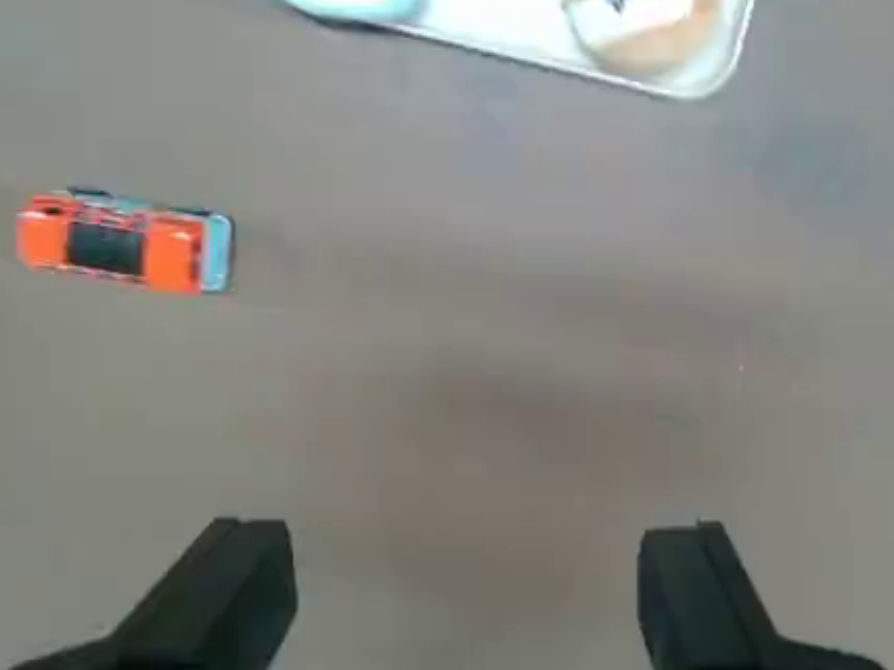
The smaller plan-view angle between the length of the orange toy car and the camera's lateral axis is 10°.
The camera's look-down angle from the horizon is 74°.
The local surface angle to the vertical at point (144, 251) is 89°.
